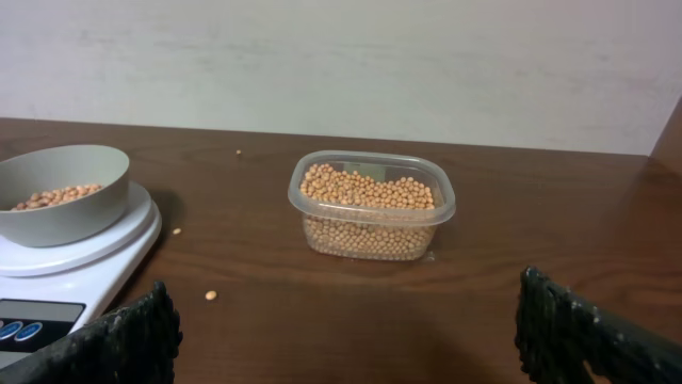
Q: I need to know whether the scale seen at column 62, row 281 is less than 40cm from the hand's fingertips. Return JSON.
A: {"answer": true}
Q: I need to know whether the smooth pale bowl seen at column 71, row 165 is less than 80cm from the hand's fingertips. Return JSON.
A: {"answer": true}
